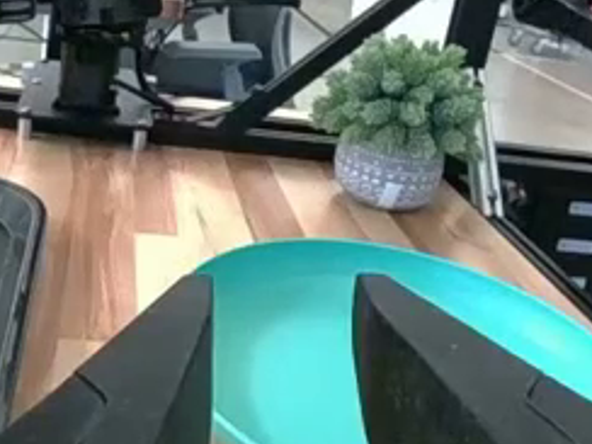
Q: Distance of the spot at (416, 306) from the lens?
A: 9.7 cm
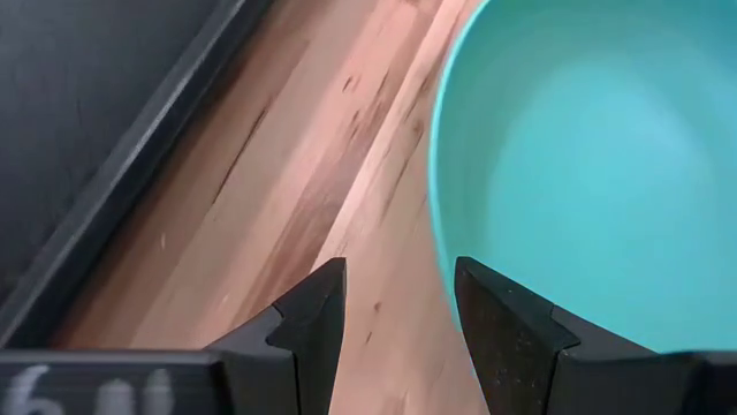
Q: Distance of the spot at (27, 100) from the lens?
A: 12.8 cm
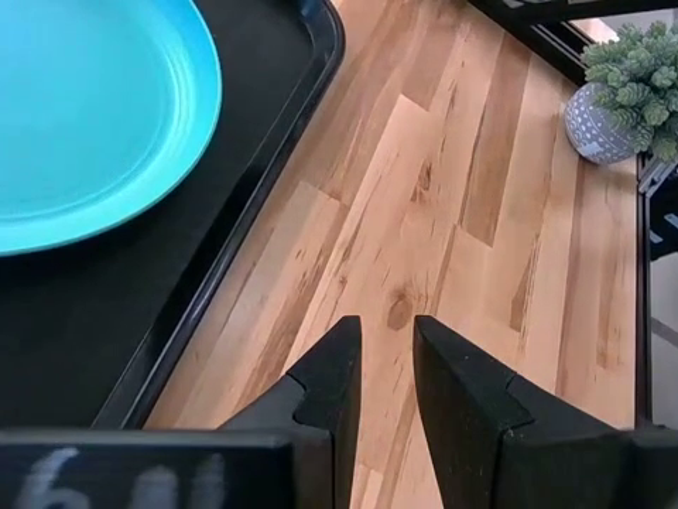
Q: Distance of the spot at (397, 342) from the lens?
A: 33.3 cm
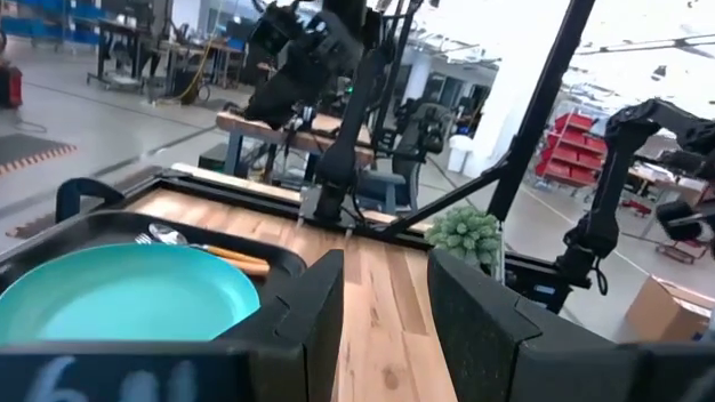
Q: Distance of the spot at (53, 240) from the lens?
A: 49.7 cm
